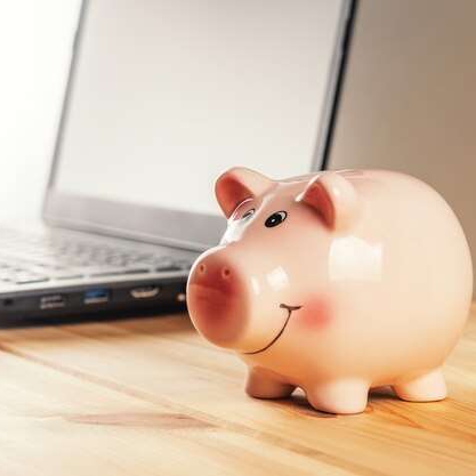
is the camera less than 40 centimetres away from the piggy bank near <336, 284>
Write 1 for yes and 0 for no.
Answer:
0
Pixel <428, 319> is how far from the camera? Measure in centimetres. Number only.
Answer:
63.5
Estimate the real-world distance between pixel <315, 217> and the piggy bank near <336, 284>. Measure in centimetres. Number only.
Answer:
3.0
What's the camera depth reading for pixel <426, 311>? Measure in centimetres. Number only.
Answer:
63.2
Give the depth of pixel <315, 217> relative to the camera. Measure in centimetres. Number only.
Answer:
62.6
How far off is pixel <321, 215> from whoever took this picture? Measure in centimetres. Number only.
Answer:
62.6
